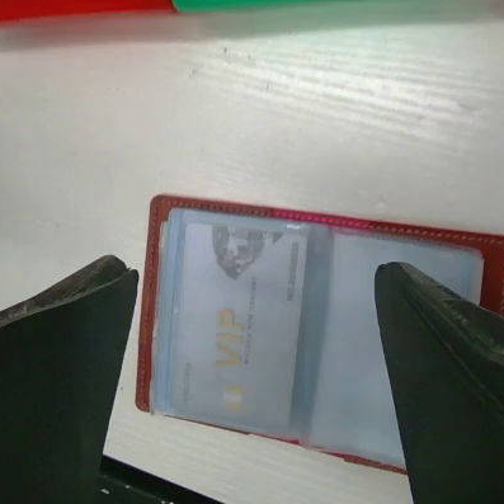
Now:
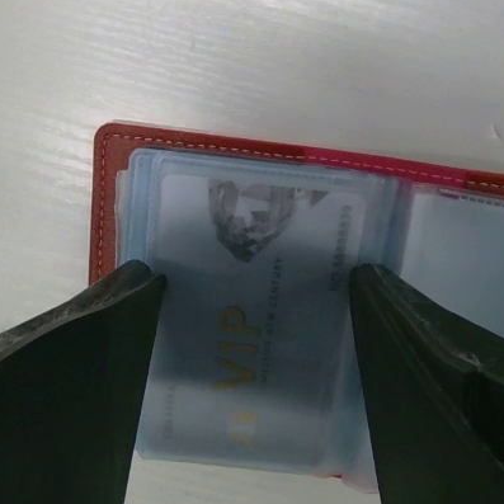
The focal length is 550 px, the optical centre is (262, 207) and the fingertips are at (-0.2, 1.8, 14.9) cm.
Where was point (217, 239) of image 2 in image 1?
[217, 264]
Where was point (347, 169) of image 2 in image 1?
[295, 220]
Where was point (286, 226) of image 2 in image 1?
[258, 256]
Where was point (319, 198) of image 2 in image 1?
[278, 237]
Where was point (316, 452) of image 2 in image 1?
[282, 419]
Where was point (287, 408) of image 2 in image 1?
[262, 383]
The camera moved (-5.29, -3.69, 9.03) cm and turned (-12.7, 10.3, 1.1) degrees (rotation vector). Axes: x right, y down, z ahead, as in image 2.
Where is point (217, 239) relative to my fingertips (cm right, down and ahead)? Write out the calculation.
Same point in image 1: (217, 264)
Lens distortion: small
Without the rotation = (217, 264) rotated by (12.7, -10.3, -1.1) degrees = (114, 143)
Disparity in x = 114 - 217 = -103 px
Pixels from centre = 114 - 262 = -148 px
Depth = (focal length · move right - pixels from centre · move ahead) / disparity = (550 · (-5.29) - (-148) · 9.03) / (-103) = (-2909.5 - (-1336.44)) / (-103) = -1573.06 / (-103) = 15.3 cm
Right of the camera = (x - centre x) · depth / focal length = (217 - 262) · 15.3 / 550 = -1.3 cm
Down from the camera = (y - centre y) · depth / focal length = (239 - 207) · 15.3 / 550 = 0.9 cm
From the fingertips = (right, down, depth) - fingertips = (-1.3, 0.9, 15.3) - (-0.2, 1.8, 14.9) = (-1.1, -0.9, 0.4) cm
Would closing now pinch that exact spot? maybe
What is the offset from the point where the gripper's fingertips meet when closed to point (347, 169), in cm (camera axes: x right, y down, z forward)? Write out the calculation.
Same point in image 1: (295, 220)
Lens distortion: small
Without the rotation = (295, 220) rotated by (12.7, -10.3, -1.1) degrees = (194, 96)
Disparity in x = 194 - 347 = -153 px
Pixels from centre = 194 - 262 = -68 px
Depth = (focal length · move right - pixels from centre · move ahead) / disparity = (550 · (-5.29) - (-68) · 9.03) / (-153) = (-2909.5 - (-614.04)) / (-153) = -2295.46 / (-153) = 15.0 cm
Right of the camera = (x - centre x) · depth / focal length = (347 - 262) · 15.0 / 550 = 2.3 cm
Down from the camera = (y - centre y) · depth / focal length = (169 - 207) · 15.0 / 550 = -1.0 cm
From the fingertips = (right, down, depth) - fingertips = (2.3, -1.0, 15.0) - (-0.2, 1.8, 14.9) = (2.5, -2.8, 0.1) cm
Would closing now pinch that exact spot? no
